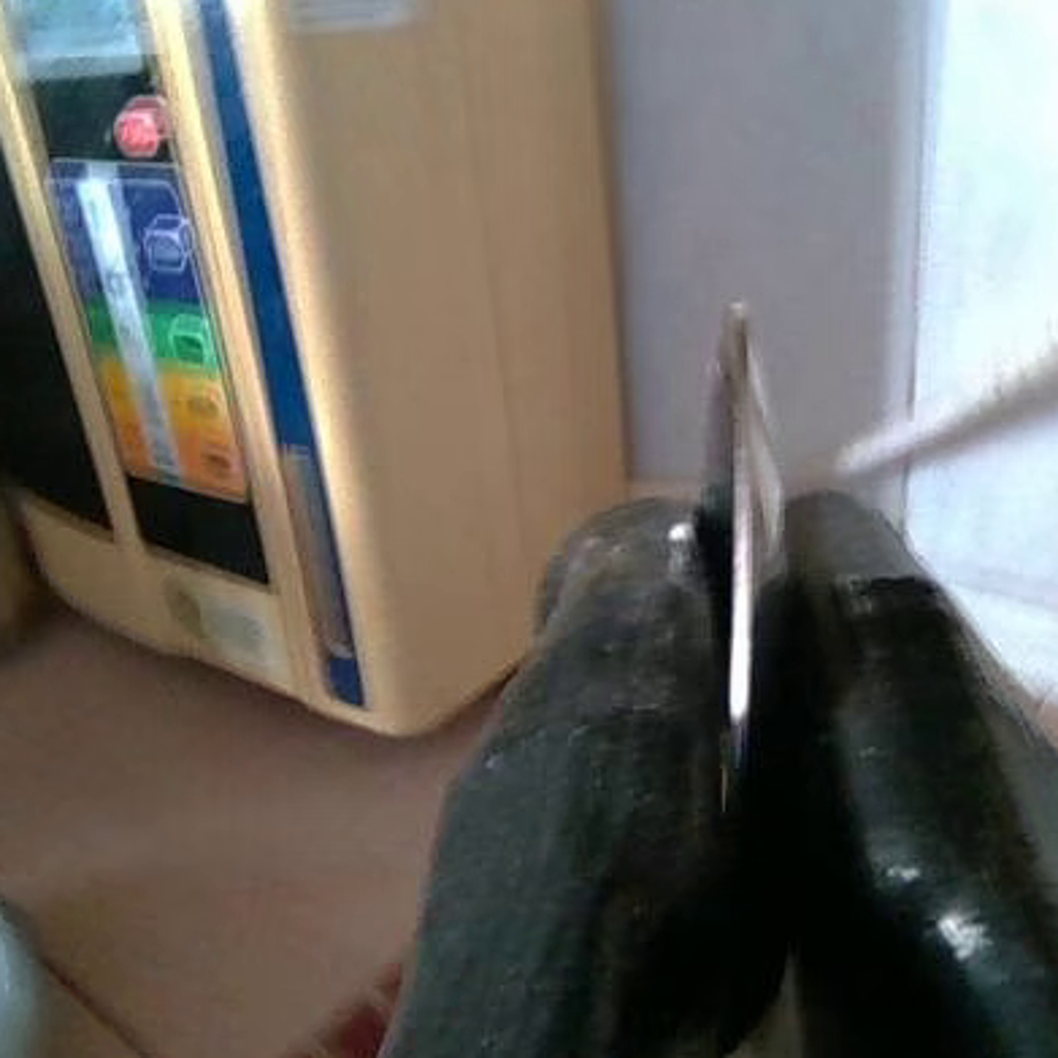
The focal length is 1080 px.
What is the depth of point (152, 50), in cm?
28.3
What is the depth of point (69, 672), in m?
0.42
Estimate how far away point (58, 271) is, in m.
0.34
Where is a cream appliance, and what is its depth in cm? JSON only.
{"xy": [288, 66], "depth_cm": 26.6}
